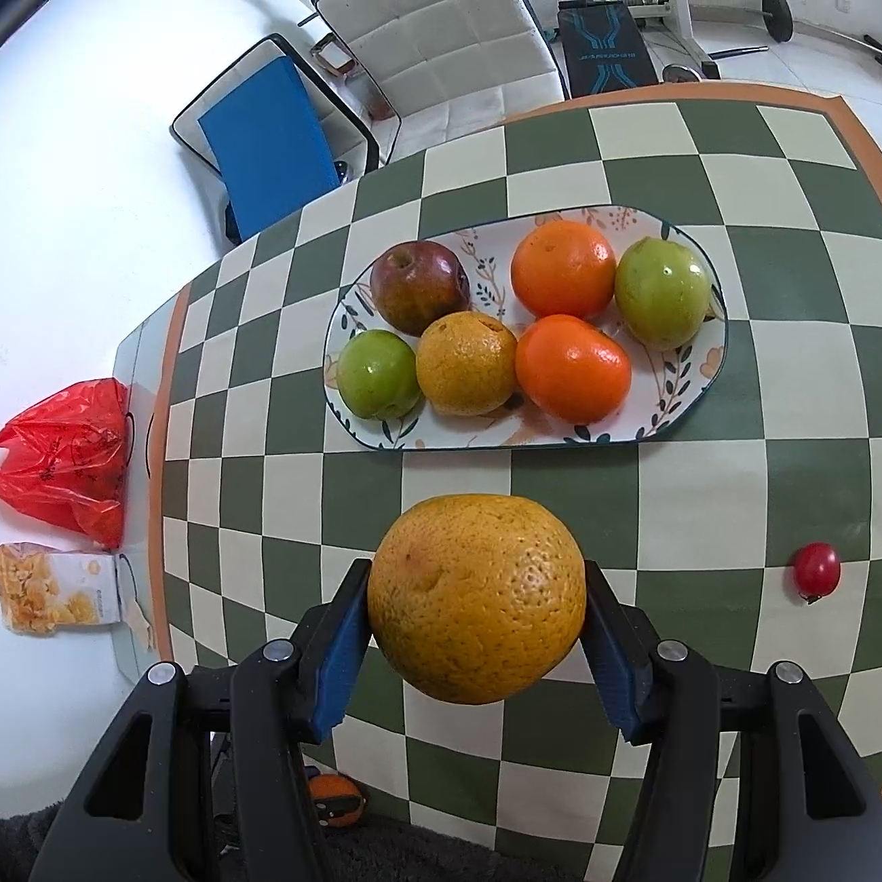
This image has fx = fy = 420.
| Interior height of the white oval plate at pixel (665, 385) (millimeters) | 22 |
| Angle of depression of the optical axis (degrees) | 61 |
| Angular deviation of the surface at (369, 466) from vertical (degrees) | 90 |
